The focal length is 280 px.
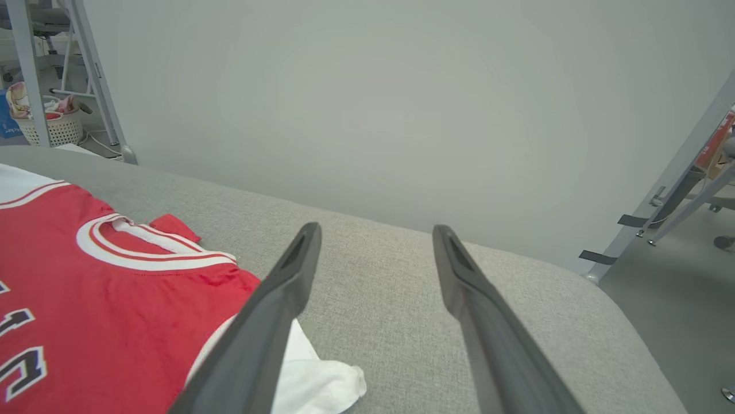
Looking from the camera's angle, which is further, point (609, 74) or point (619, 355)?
point (609, 74)

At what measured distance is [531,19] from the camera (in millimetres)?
383

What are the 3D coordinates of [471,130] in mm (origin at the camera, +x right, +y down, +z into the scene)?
(179, -127, 480)

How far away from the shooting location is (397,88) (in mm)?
480

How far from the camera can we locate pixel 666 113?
0.39 m

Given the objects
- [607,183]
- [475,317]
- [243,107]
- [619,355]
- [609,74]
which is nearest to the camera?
[475,317]

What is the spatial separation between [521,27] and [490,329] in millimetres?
469

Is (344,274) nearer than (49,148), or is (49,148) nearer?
(344,274)

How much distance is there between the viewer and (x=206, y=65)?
564 mm

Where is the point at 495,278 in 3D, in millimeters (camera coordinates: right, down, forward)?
(159, 90, 345)

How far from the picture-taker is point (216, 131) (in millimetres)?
639

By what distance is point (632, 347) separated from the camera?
0.28m

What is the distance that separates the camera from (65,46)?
1918mm

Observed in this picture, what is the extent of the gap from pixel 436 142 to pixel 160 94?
62.7 centimetres

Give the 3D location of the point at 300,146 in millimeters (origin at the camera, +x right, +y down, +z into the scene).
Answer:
(-138, -123, 593)

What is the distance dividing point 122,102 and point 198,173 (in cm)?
25.4

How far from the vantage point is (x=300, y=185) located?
2.105 feet

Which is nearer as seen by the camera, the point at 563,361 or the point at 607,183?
the point at 563,361

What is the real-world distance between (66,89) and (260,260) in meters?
2.63

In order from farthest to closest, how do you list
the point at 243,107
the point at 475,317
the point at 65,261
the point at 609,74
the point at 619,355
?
the point at 243,107 → the point at 609,74 → the point at 619,355 → the point at 65,261 → the point at 475,317

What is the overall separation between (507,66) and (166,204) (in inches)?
20.63

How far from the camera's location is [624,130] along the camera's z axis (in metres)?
0.41

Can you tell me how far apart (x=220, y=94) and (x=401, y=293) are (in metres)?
0.55
